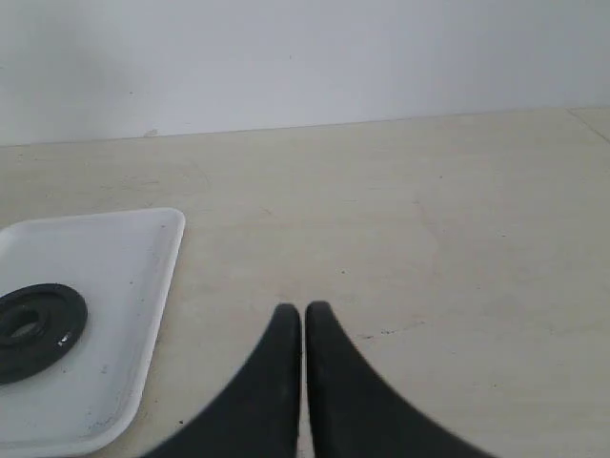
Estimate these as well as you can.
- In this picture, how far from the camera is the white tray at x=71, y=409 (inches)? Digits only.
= 12.2
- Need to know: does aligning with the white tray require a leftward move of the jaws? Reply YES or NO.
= YES
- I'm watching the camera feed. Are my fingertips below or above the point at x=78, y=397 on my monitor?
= above
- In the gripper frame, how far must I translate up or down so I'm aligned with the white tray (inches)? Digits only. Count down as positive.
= 6.3
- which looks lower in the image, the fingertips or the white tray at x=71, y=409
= the white tray at x=71, y=409
